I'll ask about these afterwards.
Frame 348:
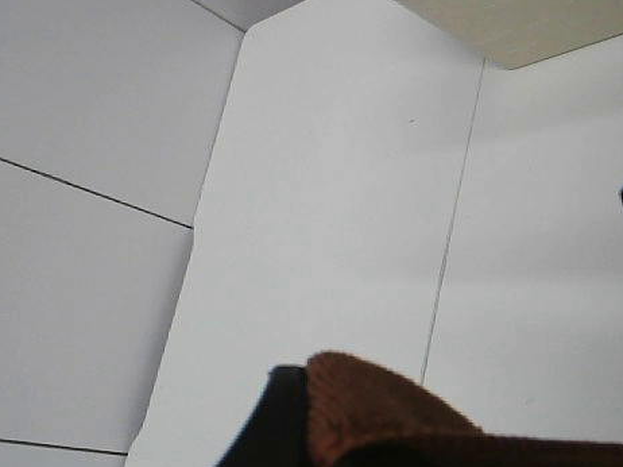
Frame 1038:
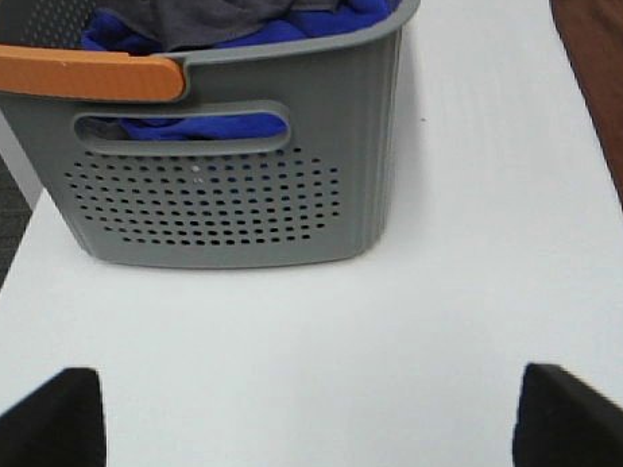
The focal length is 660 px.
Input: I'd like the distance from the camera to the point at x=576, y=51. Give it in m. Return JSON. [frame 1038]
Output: {"answer_m": 0.63}
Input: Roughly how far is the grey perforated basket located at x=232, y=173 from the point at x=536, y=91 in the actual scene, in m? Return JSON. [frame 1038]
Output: {"answer_m": 0.33}
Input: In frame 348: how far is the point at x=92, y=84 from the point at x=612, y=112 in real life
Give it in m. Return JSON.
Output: {"answer_m": 0.77}
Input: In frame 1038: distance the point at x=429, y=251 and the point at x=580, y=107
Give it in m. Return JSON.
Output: {"answer_m": 0.21}
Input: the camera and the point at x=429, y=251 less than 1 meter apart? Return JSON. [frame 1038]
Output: {"answer": true}
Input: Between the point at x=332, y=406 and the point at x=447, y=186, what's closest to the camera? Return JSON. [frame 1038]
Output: {"answer": "point at x=332, y=406"}
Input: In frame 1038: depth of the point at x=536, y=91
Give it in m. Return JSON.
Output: {"answer_m": 0.59}
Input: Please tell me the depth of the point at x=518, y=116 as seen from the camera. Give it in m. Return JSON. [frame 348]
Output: {"answer_m": 0.73}
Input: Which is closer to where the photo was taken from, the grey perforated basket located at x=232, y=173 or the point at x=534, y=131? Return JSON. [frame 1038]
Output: {"answer": "grey perforated basket located at x=232, y=173"}
